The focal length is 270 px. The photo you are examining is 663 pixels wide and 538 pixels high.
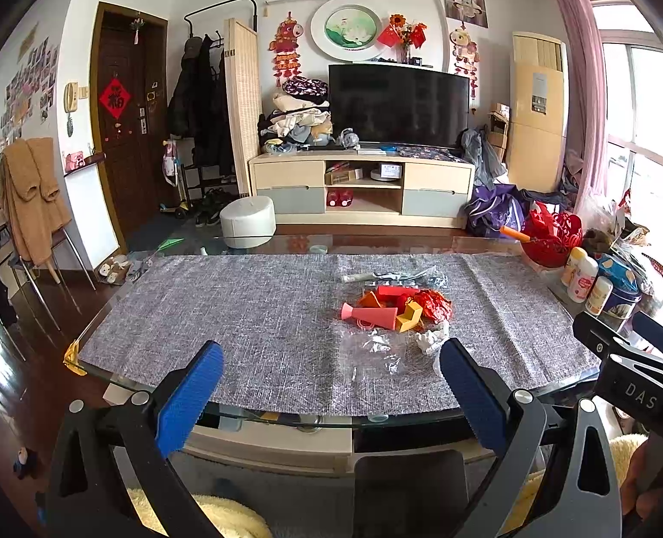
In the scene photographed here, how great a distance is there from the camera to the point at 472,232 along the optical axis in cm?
163.1

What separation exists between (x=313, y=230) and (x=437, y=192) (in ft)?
2.80

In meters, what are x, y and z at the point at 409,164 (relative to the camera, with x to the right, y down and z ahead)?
(0.483, -0.651, 1.513)

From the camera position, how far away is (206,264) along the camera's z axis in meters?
0.61

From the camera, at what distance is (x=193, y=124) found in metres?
1.63

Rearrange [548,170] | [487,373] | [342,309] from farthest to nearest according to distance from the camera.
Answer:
[548,170], [342,309], [487,373]

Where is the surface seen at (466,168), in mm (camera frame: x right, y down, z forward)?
(879, -654, 1483)

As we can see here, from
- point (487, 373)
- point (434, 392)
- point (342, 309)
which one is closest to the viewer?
point (487, 373)

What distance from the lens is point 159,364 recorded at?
1.132 feet

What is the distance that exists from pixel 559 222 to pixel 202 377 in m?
0.87

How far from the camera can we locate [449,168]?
1494 mm

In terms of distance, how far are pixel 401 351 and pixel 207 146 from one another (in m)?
2.11

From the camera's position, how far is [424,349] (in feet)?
1.16

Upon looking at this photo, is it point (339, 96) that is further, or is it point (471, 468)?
point (339, 96)

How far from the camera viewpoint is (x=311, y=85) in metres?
1.57

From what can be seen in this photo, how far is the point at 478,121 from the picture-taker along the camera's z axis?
1700 mm

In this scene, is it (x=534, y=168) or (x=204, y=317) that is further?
(x=534, y=168)

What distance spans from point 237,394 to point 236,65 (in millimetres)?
1695

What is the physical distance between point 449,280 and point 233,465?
0.70 meters

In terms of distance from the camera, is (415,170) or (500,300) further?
(415,170)

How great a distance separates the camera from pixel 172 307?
0.47 meters

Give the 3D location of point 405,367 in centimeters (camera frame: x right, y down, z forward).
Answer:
(10.6, 14.1, 35.3)

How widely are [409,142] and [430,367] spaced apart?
6.106 feet
